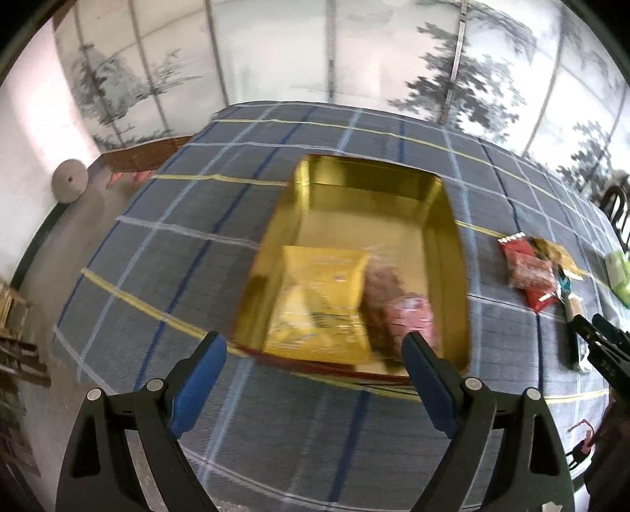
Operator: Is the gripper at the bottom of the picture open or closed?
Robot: It is open.
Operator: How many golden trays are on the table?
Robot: There is one golden tray on the table.
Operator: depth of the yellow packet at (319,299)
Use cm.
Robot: 17.4 cm.
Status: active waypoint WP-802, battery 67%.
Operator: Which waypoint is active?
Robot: The active waypoint is WP-802.
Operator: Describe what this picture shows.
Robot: An open black gripper with blue pads is in front of a gold tray holding a yellow packet and other snack packs, on a table with a plaid cloth, with more packets to the right and panels painted with trees behind.
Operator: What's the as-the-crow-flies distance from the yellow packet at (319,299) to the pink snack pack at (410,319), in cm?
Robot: 6.8 cm.
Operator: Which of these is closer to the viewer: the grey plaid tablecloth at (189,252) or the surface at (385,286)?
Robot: The surface at (385,286).
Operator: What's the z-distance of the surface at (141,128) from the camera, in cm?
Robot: 108.4 cm.
